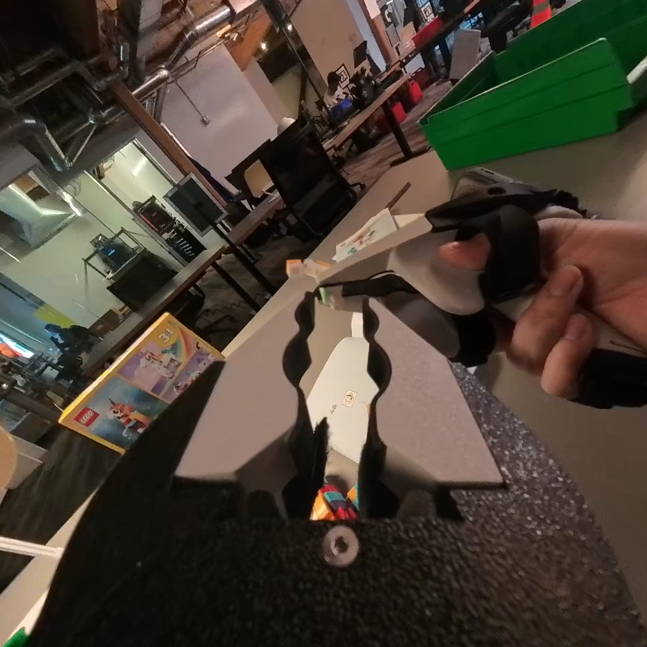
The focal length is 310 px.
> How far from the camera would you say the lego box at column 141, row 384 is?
17.9 in
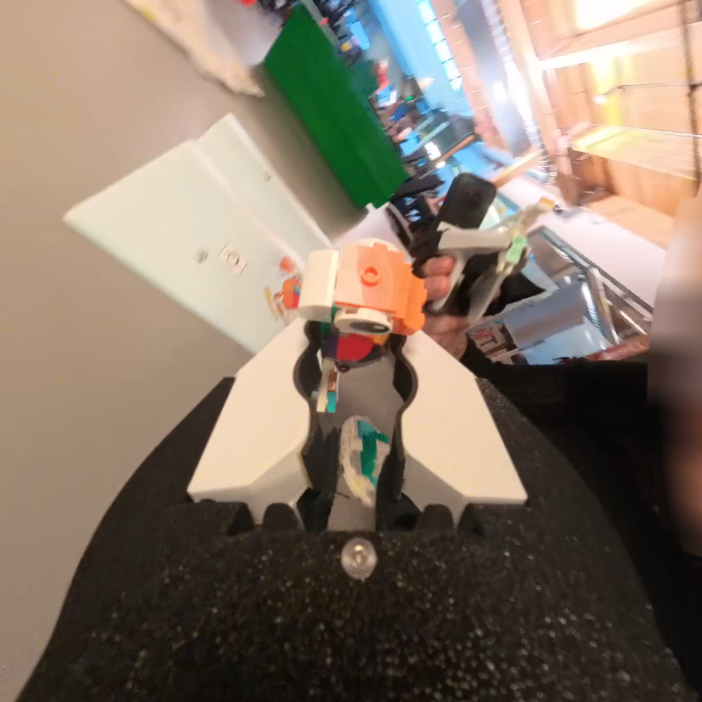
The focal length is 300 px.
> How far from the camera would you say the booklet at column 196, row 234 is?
7.0 in
